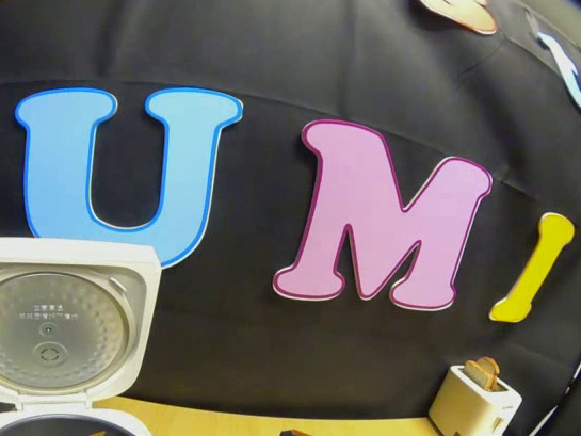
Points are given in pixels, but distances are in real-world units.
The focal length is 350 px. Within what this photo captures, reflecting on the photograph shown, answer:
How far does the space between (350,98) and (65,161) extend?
0.418m

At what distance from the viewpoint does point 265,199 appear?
0.484 m

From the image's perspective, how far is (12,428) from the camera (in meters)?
0.226

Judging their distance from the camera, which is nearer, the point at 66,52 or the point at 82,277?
the point at 82,277

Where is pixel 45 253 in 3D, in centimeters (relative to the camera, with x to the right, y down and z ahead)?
(-22.3, 2.8, 25.5)

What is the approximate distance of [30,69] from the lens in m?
0.374

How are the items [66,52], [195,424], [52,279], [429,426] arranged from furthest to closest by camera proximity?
1. [429,426]
2. [195,424]
3. [66,52]
4. [52,279]

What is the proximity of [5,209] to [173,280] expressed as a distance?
11.97 inches

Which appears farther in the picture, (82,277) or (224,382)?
(224,382)

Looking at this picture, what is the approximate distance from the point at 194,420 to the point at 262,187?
1.779ft

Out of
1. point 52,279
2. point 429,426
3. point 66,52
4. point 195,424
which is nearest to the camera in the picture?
point 52,279

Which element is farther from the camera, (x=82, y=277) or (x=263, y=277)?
(x=263, y=277)

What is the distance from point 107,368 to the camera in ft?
1.113

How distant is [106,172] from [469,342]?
0.752m

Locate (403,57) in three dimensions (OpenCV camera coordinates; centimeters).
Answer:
(19.8, -29.9, 48.1)

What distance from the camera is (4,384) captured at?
25.3 cm

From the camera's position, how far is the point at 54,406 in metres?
0.296

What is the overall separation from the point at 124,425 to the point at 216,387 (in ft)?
0.863

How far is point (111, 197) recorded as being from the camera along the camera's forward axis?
0.436 meters

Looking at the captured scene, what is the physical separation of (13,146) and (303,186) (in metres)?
0.439

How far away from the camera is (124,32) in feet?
1.325

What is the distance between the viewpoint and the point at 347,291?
540 mm

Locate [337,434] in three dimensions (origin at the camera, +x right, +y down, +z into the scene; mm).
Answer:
(135, 514, 606)
